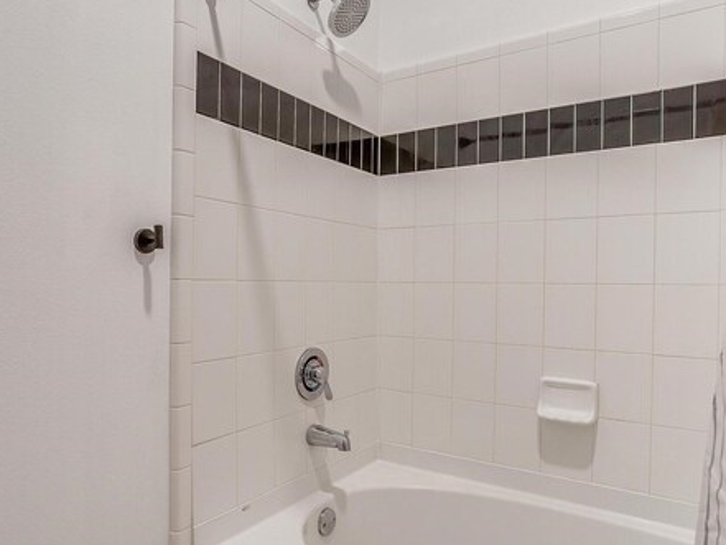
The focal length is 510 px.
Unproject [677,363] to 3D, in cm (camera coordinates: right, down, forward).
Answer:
(83, 24, 141)

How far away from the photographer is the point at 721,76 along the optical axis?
136cm

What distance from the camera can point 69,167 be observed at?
909 mm

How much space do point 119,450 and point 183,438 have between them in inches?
5.8

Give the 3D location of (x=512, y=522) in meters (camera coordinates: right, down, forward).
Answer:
(0.44, 0.74, 1.55)

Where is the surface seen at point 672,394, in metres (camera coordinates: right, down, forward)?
(0.82, 0.32, 1.42)

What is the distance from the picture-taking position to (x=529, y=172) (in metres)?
1.60

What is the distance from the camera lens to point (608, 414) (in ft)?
4.90

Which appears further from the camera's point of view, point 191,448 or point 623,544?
point 623,544

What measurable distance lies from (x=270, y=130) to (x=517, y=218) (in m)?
0.79

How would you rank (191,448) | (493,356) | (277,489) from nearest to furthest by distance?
(191,448) → (277,489) → (493,356)

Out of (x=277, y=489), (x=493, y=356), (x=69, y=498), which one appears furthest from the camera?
(x=493, y=356)

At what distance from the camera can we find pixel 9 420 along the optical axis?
2.70 ft

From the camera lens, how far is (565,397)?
1533 millimetres

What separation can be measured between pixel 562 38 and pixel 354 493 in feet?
4.96

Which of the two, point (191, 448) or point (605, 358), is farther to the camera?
point (605, 358)

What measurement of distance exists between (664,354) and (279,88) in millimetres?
1271

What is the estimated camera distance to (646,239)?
1447 millimetres

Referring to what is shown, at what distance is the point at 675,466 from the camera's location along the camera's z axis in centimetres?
141

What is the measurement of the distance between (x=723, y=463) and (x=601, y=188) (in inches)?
41.3

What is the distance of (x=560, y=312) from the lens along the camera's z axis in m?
1.55

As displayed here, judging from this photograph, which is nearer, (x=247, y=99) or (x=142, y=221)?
(x=142, y=221)

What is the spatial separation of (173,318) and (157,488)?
364 millimetres
